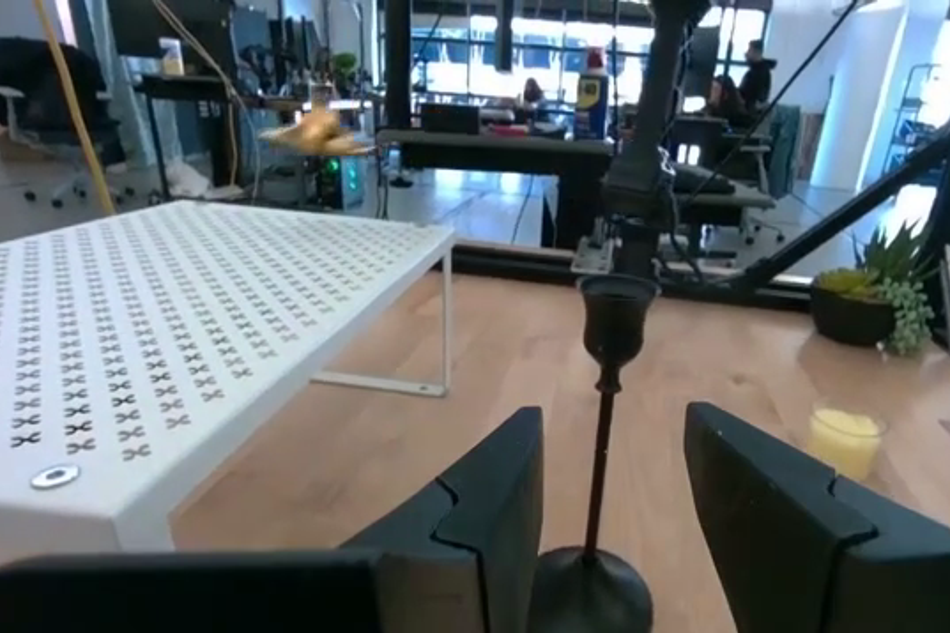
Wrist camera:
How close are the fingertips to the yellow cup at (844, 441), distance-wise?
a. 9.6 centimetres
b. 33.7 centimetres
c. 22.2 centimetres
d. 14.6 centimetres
b.
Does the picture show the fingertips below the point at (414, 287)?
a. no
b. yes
b.
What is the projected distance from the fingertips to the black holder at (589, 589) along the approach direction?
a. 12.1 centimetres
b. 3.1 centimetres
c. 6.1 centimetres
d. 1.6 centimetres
a.
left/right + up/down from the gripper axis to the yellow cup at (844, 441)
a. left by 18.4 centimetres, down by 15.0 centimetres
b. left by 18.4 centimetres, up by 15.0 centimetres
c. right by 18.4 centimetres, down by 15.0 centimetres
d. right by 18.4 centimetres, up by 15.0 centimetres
c.
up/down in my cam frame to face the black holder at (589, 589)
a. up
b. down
b.
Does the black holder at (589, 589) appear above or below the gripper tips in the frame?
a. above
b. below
b.
